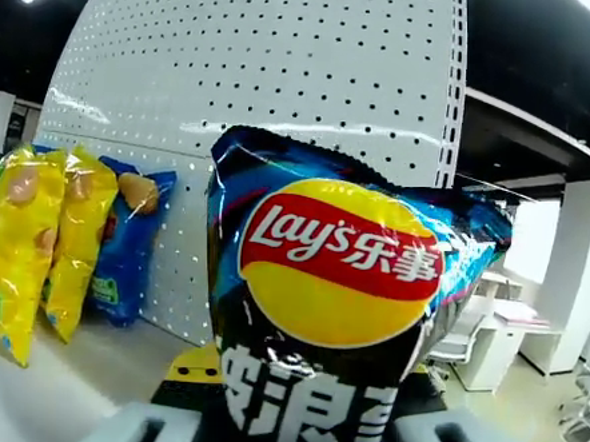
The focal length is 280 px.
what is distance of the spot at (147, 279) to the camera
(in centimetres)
about 31.3 cm
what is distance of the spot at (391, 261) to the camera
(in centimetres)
about 6.2 cm
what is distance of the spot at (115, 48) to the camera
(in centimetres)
about 31.6 cm
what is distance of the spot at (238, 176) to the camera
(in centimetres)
about 8.6 cm
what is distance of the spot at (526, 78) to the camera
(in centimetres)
about 158.4 cm
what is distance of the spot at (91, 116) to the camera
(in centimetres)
about 32.5 cm
